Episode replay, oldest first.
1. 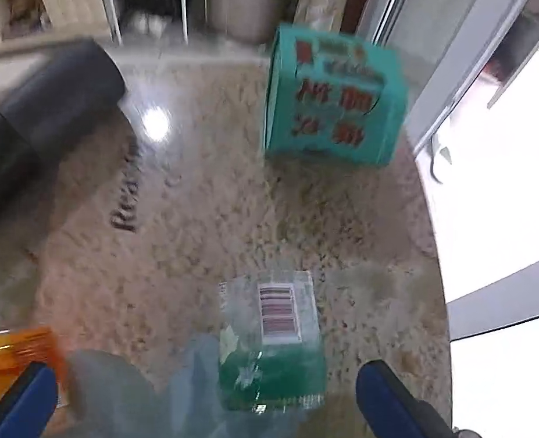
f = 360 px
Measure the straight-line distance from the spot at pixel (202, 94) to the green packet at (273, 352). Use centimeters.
23.6 cm.

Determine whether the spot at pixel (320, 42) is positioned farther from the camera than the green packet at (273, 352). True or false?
True.

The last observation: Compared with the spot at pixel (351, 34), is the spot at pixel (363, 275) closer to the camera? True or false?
True.

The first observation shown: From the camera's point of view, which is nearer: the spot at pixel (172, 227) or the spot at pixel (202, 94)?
The spot at pixel (172, 227).

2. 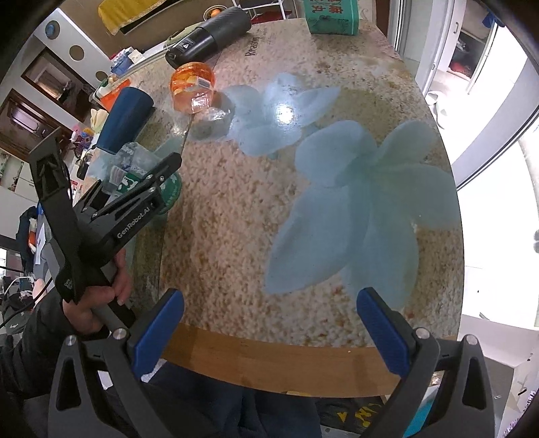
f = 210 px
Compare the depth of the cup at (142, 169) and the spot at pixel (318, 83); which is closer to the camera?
The cup at (142, 169).

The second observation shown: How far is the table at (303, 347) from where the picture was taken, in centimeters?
16.3 cm.

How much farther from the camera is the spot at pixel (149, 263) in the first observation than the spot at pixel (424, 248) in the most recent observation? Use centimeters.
8.3 cm.

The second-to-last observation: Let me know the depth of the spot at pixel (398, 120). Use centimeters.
25.0 cm.

